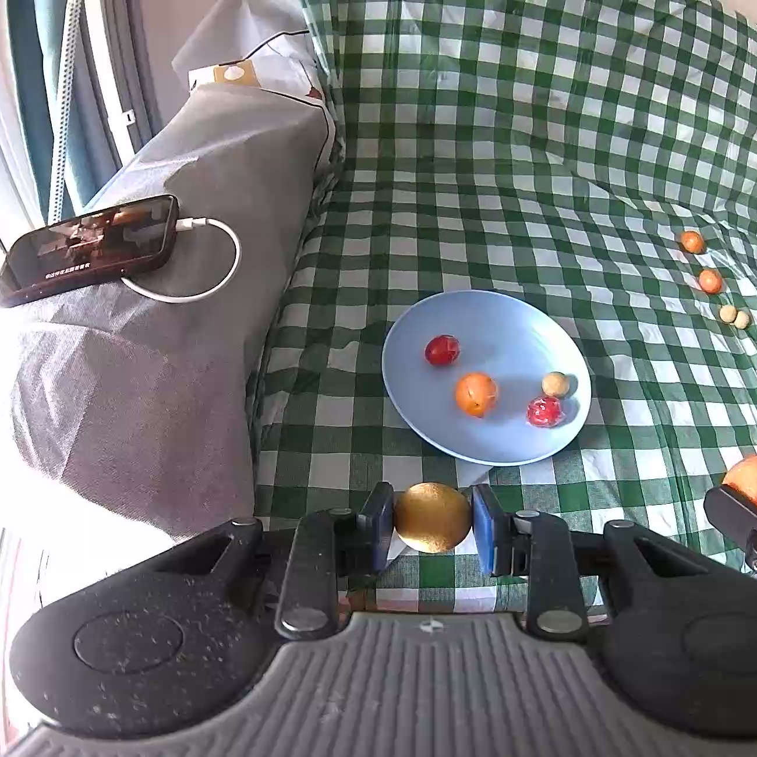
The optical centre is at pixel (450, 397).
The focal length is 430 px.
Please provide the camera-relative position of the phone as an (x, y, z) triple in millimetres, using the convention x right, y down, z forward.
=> (-218, -102, 231)
